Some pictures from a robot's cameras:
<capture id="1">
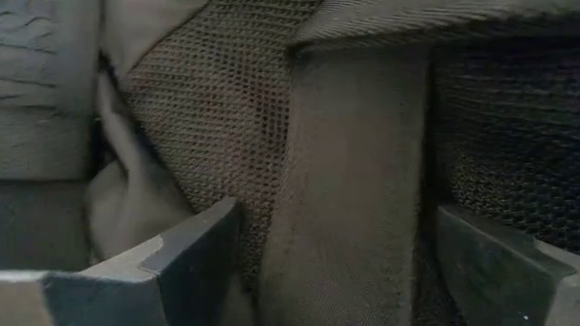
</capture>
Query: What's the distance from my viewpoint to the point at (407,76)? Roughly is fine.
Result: 9 cm
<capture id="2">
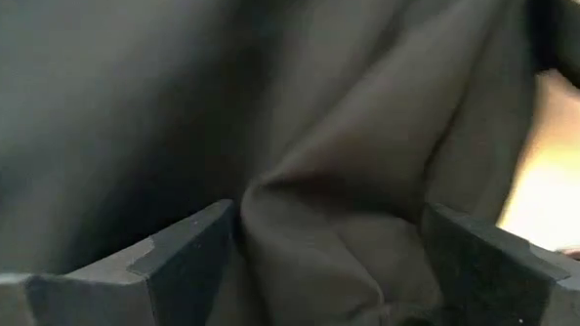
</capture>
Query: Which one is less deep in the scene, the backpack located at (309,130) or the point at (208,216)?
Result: The point at (208,216)
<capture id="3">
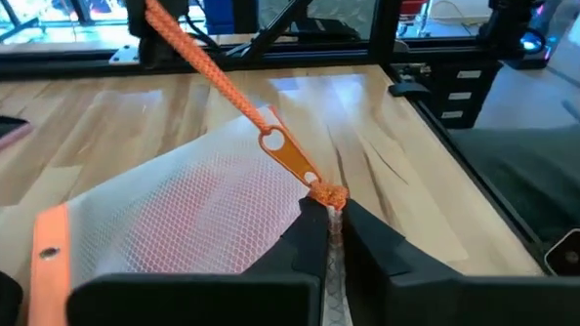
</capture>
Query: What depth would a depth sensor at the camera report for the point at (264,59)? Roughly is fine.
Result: 53 cm
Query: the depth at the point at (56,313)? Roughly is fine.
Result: 21 cm
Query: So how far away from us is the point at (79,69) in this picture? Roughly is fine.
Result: 51 cm
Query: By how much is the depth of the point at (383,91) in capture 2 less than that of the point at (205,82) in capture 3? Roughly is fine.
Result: 40 cm
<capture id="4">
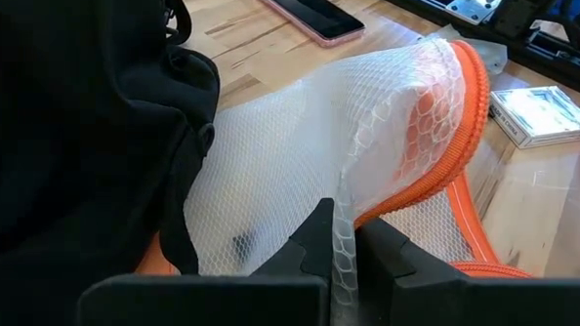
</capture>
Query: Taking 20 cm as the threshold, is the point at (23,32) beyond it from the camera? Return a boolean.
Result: False
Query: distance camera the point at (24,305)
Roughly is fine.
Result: 15 cm
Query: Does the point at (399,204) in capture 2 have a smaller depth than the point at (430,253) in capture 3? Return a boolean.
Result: True
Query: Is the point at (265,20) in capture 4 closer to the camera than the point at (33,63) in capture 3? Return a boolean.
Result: True
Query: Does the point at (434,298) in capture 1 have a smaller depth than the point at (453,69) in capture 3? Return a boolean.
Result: True
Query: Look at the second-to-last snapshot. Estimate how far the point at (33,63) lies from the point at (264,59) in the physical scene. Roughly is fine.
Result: 37 cm
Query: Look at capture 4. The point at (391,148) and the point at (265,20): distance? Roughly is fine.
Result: 37 cm
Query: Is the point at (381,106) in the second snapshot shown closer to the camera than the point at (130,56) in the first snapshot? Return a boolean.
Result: True
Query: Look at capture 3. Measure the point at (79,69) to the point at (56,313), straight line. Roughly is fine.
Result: 43 cm
